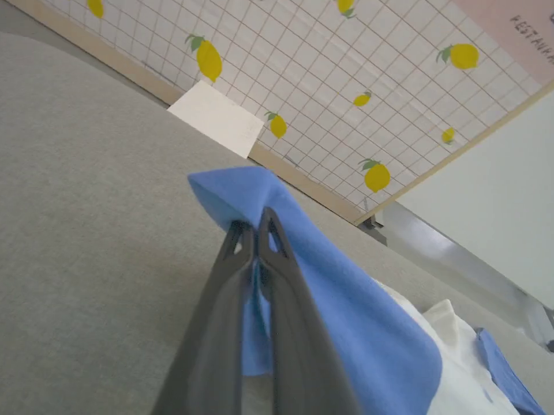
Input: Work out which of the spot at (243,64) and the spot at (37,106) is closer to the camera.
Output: The spot at (37,106)
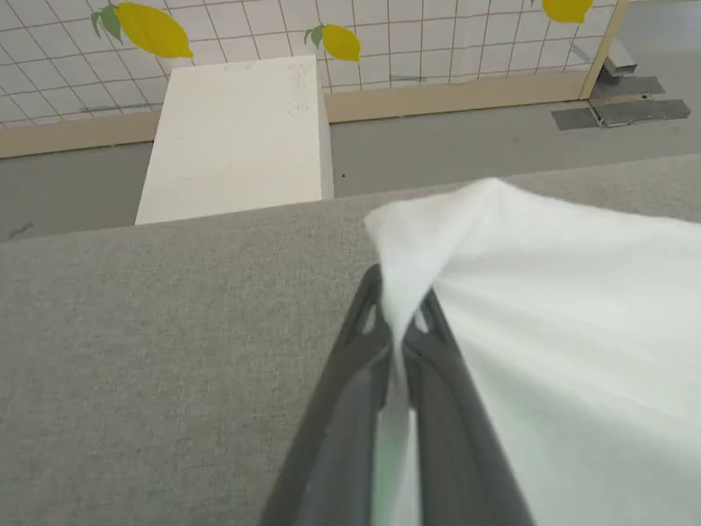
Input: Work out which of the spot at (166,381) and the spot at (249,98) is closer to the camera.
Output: The spot at (166,381)
